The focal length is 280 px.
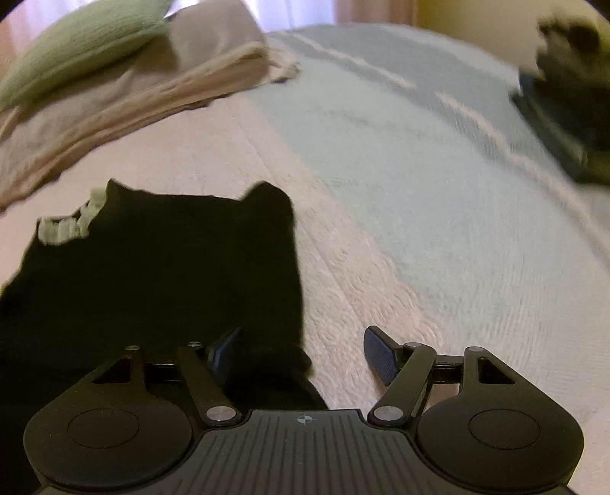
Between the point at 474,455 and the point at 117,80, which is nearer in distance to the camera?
the point at 474,455

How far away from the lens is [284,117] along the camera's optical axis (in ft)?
1.12

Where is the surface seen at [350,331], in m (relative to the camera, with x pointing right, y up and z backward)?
(0.032, -0.046, -0.173)

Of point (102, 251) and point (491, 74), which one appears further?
point (491, 74)

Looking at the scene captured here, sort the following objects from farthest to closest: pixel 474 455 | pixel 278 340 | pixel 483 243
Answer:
pixel 483 243, pixel 278 340, pixel 474 455

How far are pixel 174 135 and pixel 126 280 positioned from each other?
26.5cm

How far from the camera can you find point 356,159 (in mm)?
277

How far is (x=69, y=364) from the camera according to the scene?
0.12 metres

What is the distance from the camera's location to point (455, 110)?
0.36m

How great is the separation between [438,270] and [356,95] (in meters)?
0.33

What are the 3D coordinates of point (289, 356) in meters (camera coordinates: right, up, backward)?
(-0.005, -0.048, -0.133)

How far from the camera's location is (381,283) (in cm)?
19.2

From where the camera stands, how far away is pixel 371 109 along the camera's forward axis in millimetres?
348

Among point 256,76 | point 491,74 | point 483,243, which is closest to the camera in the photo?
point 483,243

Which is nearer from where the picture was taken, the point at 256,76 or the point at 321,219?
the point at 321,219

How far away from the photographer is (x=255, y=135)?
0.32 metres

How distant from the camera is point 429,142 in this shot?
297mm

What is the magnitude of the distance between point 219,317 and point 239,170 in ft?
0.59

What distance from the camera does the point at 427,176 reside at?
0.26m

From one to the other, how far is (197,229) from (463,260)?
0.21 meters

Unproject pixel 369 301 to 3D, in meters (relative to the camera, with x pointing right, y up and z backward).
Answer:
(0.047, -0.029, -0.184)

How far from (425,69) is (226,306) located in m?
0.64

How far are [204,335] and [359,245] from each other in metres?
0.13
